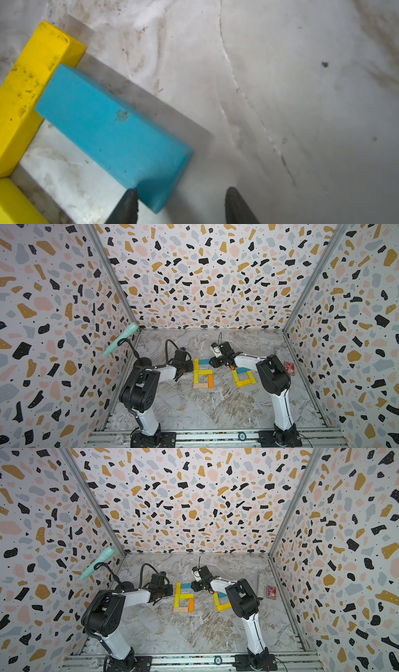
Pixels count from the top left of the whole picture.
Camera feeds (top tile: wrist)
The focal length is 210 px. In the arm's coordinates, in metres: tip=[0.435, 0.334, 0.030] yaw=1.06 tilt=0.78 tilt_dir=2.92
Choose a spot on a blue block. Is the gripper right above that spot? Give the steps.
Blue block: pixel (113, 134)
Spot straight below the gripper: (187, 195)
Offset right in the picture: about -0.034 m
Offset up in the picture: about 0.027 m
Picture right, in the arm's axes = (cos(yaw), sin(yaw)) = (cos(1.06), sin(1.06)) = (0.489, 0.872)
Picture up, in the arm's axes = (-sin(yaw), cos(yaw)) = (-0.872, 0.489)
Move = offset right * picture right + offset up * picture up = -0.034 * (0.489, 0.872) + 0.027 * (-0.872, 0.489) = (-0.040, -0.016) m
New position = tip + move = (0.435, 0.334) + (-0.040, -0.016) = (0.395, 0.318) m
Length of the move = sqrt((-0.040)^2 + (-0.016)^2) = 0.043 m
Lined up (within 0.02 m)? 0.043 >= 0.02, so no
